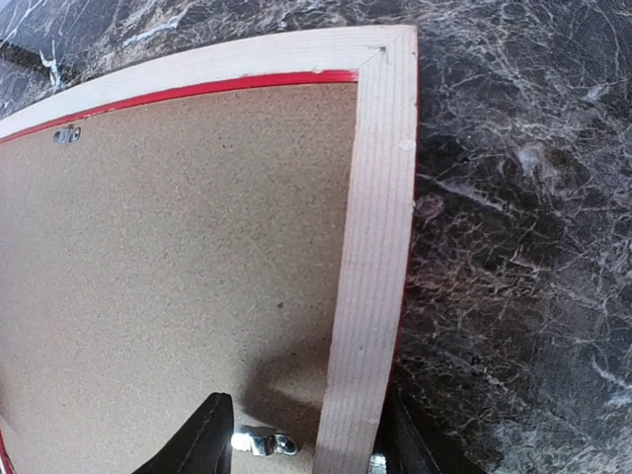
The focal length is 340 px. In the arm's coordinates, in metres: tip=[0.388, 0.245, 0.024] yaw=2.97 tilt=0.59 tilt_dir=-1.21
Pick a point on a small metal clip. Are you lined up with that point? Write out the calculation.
Small metal clip: at (264, 441)
Where the gripper would land: (314, 402)
Error right in the image ≈ -0.016 m
Error up in the image ≈ -0.015 m
Image right, in the arm's axes = (cos(yaw), sin(yaw)) = (cos(2.97), sin(2.97)) = (-0.985, 0.171)
Image up, in the arm's axes = (-sin(yaw), cos(yaw)) = (-0.171, -0.985)
Move = error right * image right + error up * image up = -0.016 * (-0.985, 0.171) + (-0.015) * (-0.171, -0.985) = (0.018, 0.012) m
Target = tip + move = (0.388, 0.245) + (0.018, 0.012) = (0.406, 0.257) m
Distance to move = sqrt(0.018^2 + 0.012^2) = 0.022 m
Lined up (within 0.02 m)? 0.022 >= 0.02, so no
